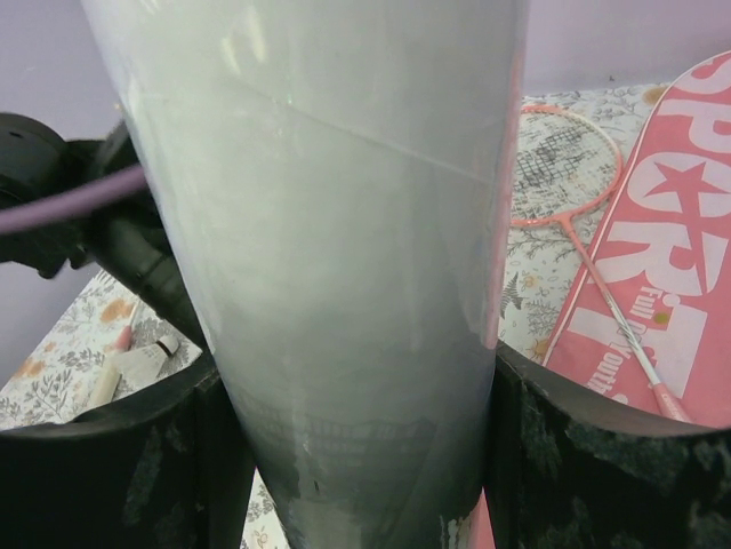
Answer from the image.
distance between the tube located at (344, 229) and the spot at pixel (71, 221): 23 cm
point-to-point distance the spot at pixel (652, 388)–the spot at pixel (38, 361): 83 cm
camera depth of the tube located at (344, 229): 7 cm
